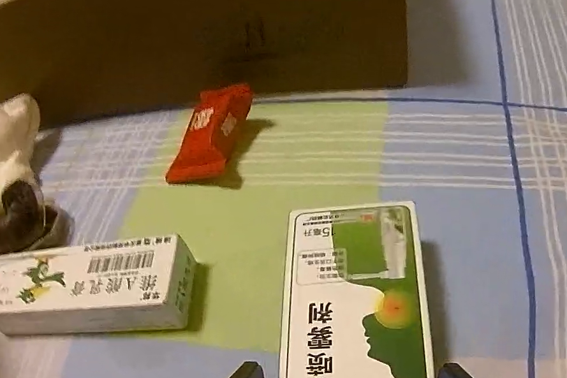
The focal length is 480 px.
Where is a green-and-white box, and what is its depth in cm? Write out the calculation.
Location: (360, 347)
Edge pixels: (279, 352), (431, 342)
Apparent size = √((431 − 279)² + (352 − 342)²) = 152 px
Real size ≈ 5.6 cm
Depth = focal length × real size / apparent size = 480 × 5.6 / 152 = 17.7 cm
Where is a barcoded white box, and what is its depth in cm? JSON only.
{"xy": [90, 287], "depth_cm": 20.3}
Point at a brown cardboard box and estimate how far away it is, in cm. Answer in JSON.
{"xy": [224, 22], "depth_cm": 25.6}
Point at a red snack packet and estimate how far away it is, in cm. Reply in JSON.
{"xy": [212, 134], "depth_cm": 25.7}
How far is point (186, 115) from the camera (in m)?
0.311
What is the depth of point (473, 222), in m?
0.235
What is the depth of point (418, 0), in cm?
36.1
